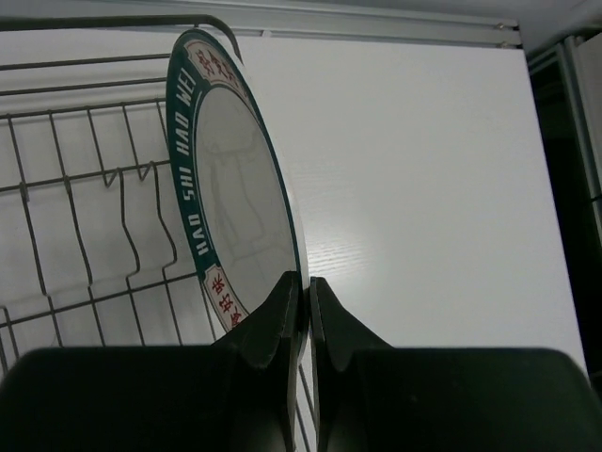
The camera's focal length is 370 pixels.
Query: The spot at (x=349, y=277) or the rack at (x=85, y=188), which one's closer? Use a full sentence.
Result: Of the rack at (x=85, y=188) and the spot at (x=349, y=277), the one in front from the camera's view is the rack at (x=85, y=188).
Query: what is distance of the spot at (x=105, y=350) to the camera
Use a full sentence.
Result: The image puts the spot at (x=105, y=350) at a depth of 3.4 cm.
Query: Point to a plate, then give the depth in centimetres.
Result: (x=235, y=179), 19.5 cm
